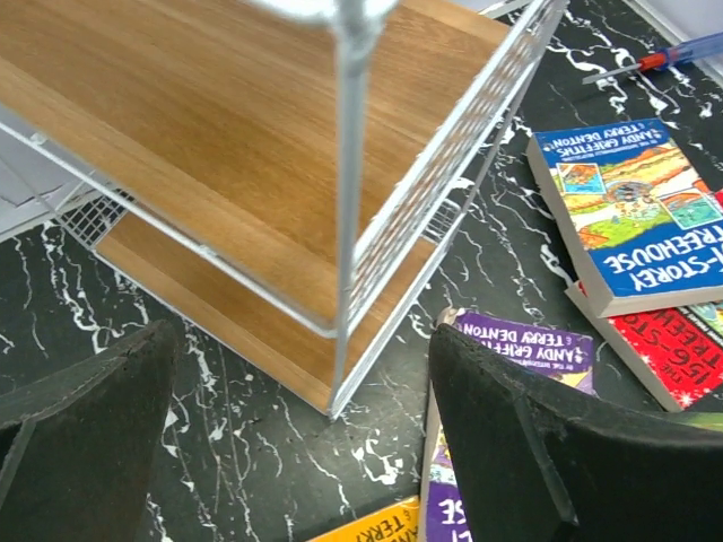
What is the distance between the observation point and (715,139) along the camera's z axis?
1.819 ft

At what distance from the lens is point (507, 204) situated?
516 mm

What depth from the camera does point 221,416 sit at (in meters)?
0.422

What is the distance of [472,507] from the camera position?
116 millimetres

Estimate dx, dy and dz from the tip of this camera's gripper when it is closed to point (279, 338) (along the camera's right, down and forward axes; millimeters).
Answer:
(-57, 42, 293)

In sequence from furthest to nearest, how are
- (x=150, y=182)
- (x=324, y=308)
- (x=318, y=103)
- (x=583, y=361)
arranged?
(x=583, y=361) > (x=318, y=103) > (x=150, y=182) > (x=324, y=308)

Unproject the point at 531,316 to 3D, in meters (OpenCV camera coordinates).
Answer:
(0.156, 0.042, 0.470)

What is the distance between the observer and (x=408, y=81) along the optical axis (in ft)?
0.821

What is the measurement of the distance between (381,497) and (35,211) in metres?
0.453

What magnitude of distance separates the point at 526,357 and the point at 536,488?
0.365m

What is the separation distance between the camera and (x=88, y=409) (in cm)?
8.6

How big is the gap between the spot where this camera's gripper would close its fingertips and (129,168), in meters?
0.140

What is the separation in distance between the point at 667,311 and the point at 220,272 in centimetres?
40.5

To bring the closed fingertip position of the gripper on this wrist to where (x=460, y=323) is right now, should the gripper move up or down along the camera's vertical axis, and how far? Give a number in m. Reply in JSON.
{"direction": "down", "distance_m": 0.026}

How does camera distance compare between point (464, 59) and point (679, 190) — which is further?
point (679, 190)

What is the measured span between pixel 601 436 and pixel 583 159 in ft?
1.605

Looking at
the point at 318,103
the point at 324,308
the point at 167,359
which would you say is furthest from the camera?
the point at 318,103

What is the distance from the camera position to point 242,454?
41.1 cm

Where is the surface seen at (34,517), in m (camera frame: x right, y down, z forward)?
(-0.050, 0.038, 0.068)

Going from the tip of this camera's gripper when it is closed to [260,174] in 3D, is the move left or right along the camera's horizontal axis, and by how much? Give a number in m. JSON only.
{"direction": "left", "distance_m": 0.029}

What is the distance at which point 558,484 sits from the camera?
0.078m

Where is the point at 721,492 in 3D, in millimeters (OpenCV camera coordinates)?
(36, 22, 52)

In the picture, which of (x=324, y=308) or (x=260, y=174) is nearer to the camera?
(x=324, y=308)

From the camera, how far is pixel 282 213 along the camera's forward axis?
0.219 metres

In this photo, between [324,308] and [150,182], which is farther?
[150,182]

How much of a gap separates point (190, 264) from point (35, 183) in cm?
18.7

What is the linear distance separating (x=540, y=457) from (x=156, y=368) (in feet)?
0.312
